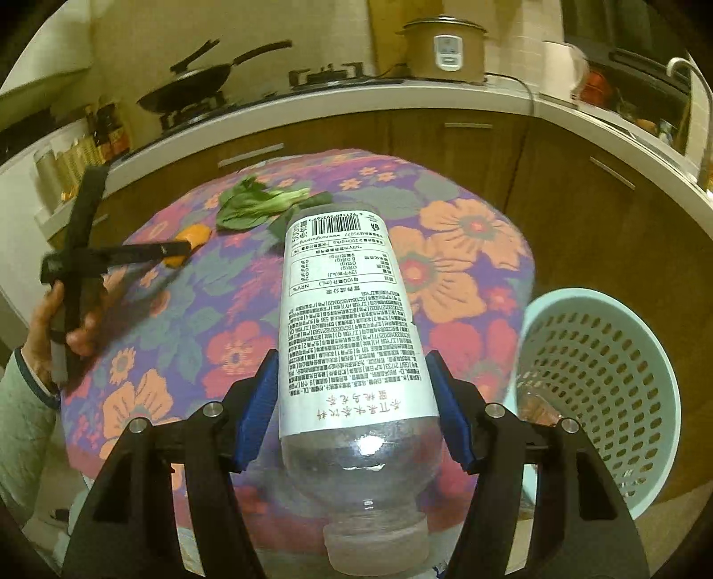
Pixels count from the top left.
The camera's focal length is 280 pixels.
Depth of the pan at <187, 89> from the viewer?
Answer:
19.2 in
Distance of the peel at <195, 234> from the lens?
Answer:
11.3 in
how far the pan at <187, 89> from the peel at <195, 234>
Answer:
22.7 in
